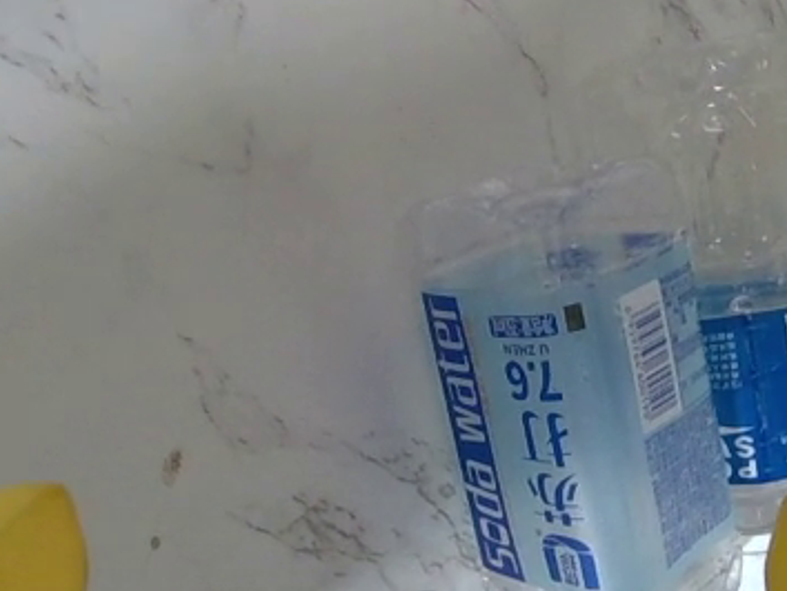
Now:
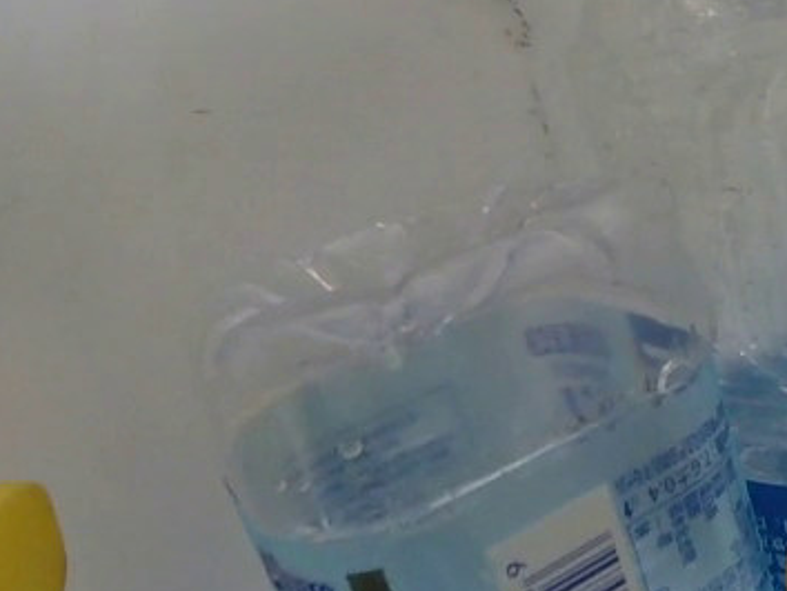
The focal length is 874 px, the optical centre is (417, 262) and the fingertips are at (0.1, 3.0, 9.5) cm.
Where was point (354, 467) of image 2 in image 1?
[551, 267]
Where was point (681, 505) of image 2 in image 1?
[681, 296]
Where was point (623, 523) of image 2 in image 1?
[662, 298]
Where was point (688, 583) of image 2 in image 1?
[683, 333]
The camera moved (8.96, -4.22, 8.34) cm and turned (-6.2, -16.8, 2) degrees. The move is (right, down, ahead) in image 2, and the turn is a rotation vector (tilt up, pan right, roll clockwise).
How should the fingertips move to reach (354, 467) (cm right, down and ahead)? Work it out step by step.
Match in image 1: (551, 267)
Lens distortion: small
Corrected for the turn = (551, 267) rotated by (6.2, 16.8, -2) degrees = (834, 157)
Parallax in x = 834 − 354 = 480 px
Pixels from centre = 834 − 417 = 417 px
Depth = (focal length × move right − pixels from centre × move ahead) ÷ parallax = (874 × 8.96 − 417 × 8.34) ÷ 480 = (7831.04 − 3477.78) ÷ 480 = 4353.26 ÷ 480 = 9.1 cm
Right of the camera = (x − centre x) × depth ÷ focal length = (354 − 417) × 9.1 ÷ 874 = -0.7 cm
Down from the camera = (y − centre y) × depth ÷ focal length = (467 − 262) × 9.1 ÷ 874 = 2.1 cm
Offset = (right, down, depth) − fingertips = (-0.7, 2.1, 9.1) − (0.1, 3.0, 9.5) = (-0.8, -0.9, -0.4) cm
Between the fingers? yes
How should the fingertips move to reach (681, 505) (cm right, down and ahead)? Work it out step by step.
Match in image 1: (681, 296)
Lens distortion: small
Corrected for the turn = (681, 296) rotated by (6.2, 16.8, -2) degrees = (999, 183)
Parallax in y = 183 − 505 = -322 px
Pixels from centre = 183 − 262 = -79 px
Depth = (focal length × move down − pixels from centre × move ahead) ÷ parallax = (874 × (-4.22) − (-79) × 8.34) ÷ (-322) = (-3688.28 − (-658.86)) ÷ (-322) = -3029.42 ÷ (-322) = 9.4 cm
Right of the camera = (x − centre x) × depth ÷ focal length = (681 − 417) × 9.4 ÷ 874 = 2.8 cm
Down from the camera = (y − centre y) × depth ÷ focal length = (505 − 262) × 9.4 ÷ 874 = 2.6 cm
Offset = (right, down, depth) − fingertips = (2.8, 2.6, 9.4) − (0.1, 3.0, 9.5) = (2.7, -0.4, -0.1) cm
Between the fingers? maybe
